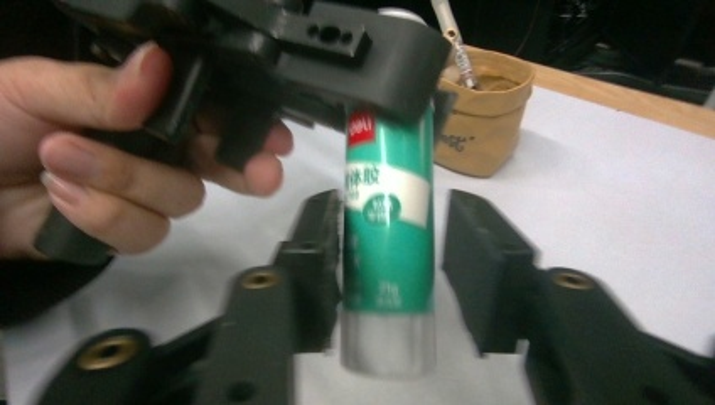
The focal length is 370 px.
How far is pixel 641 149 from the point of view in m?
0.31

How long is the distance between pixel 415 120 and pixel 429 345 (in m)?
0.05

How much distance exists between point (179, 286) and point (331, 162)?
0.16m

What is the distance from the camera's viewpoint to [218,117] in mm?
156

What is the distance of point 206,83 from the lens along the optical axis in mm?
126

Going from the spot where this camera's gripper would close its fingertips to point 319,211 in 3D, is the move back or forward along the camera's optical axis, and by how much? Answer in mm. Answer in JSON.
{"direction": "back", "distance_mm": 29}

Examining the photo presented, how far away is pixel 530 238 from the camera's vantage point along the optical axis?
24.7cm

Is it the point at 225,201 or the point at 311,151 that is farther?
the point at 311,151

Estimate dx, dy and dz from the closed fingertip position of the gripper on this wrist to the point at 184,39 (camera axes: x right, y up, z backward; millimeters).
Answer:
(-65, 59, -6)

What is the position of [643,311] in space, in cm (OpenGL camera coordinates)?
(16.0, -6.1, -20.3)

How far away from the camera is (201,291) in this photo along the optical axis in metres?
0.24

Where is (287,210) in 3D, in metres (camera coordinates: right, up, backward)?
(-0.055, -0.006, -0.288)

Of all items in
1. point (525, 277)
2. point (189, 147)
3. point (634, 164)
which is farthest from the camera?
point (634, 164)

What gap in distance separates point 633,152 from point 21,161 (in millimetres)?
397

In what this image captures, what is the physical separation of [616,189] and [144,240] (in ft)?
1.02

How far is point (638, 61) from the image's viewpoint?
162.2cm

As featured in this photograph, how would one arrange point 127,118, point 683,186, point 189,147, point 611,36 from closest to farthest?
point 127,118 < point 189,147 < point 683,186 < point 611,36

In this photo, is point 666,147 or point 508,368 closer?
point 508,368

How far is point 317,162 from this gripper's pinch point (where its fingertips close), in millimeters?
227

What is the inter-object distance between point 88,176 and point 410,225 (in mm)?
116

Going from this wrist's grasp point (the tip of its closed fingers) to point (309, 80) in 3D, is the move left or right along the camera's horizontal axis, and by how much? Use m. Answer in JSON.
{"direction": "left", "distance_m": 0.021}

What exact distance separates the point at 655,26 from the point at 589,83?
1595 millimetres

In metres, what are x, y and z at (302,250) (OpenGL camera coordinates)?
(-0.010, -0.009, -0.070)

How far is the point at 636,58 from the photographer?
1.64m

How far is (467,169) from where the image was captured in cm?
29.3

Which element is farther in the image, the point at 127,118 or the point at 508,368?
the point at 508,368

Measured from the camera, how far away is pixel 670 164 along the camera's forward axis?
0.29 m
